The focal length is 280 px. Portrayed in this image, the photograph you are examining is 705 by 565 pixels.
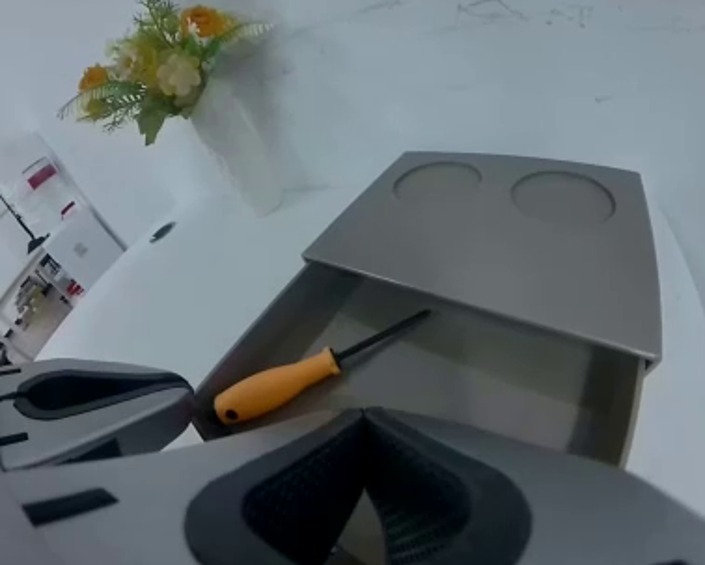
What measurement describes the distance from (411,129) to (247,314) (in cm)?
26.3

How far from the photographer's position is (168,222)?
0.560 metres

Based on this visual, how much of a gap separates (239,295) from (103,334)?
267mm

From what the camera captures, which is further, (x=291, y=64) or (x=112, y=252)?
(x=112, y=252)

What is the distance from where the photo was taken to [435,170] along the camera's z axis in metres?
0.251

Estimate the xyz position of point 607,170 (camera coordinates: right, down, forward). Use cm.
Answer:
(20.9, -9.1, 17.3)

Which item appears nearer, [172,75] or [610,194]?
[610,194]

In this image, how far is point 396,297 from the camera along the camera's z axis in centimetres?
21.7

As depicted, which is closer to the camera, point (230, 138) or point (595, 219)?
point (595, 219)

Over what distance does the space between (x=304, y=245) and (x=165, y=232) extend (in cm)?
39.9

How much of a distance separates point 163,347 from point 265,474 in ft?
0.974

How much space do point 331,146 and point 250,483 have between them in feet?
1.198

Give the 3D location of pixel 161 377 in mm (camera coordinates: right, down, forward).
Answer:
(-106, 53, 136)

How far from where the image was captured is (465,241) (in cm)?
17.3

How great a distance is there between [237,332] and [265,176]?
0.233 m

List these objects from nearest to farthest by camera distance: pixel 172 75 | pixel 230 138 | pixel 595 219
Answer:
pixel 595 219
pixel 172 75
pixel 230 138

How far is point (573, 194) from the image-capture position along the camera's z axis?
0.169 m

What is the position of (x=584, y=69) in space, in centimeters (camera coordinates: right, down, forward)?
(19.7, -18.1, 16.0)

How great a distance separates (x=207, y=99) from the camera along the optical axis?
0.942 ft

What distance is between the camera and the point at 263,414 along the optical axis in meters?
0.183

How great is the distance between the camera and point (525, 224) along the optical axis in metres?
0.166

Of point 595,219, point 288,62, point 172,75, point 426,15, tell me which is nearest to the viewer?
point 595,219

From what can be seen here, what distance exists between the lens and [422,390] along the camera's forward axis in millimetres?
165
